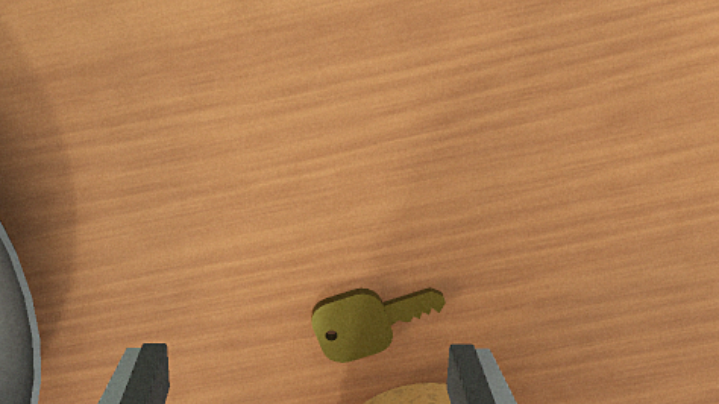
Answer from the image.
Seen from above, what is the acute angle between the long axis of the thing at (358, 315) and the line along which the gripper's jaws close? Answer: approximately 20 deg
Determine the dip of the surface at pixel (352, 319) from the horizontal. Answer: approximately 0 deg
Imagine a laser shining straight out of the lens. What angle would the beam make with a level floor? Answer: approximately 63 deg
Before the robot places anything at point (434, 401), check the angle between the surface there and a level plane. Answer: approximately 77 deg
